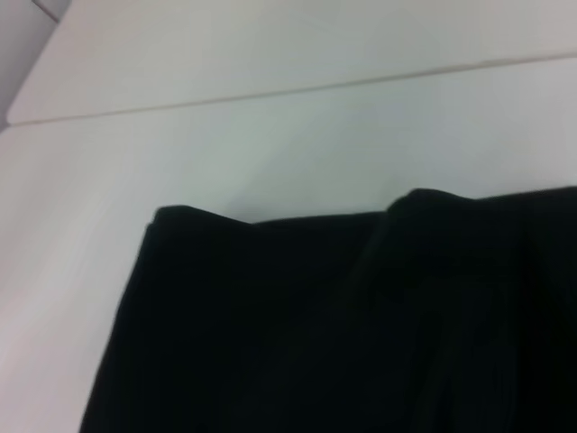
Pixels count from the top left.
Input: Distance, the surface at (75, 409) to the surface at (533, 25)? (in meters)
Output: 0.377 meters
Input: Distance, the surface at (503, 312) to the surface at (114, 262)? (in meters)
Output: 0.299 meters
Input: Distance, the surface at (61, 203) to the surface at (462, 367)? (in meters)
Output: 0.415 meters
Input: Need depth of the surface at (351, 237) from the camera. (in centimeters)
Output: 31.2 centimeters
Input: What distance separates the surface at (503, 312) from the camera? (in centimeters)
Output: 24.4 centimeters
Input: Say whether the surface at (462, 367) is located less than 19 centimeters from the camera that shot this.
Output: No
